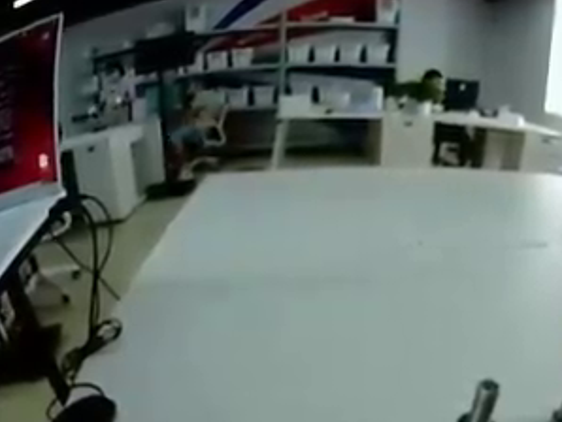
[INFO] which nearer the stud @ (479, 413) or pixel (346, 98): The stud @ (479, 413).
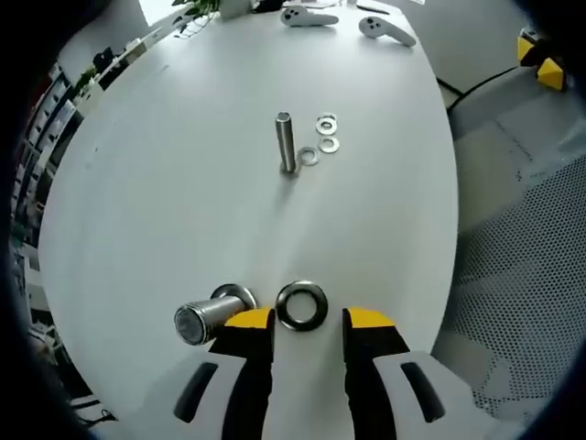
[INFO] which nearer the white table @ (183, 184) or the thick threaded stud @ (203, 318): The thick threaded stud.
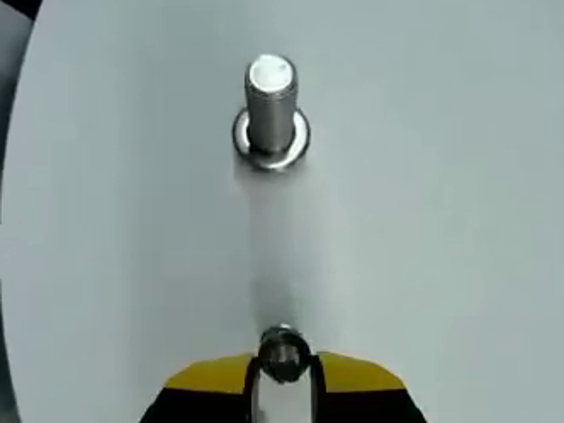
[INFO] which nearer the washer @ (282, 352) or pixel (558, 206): The washer @ (282, 352).
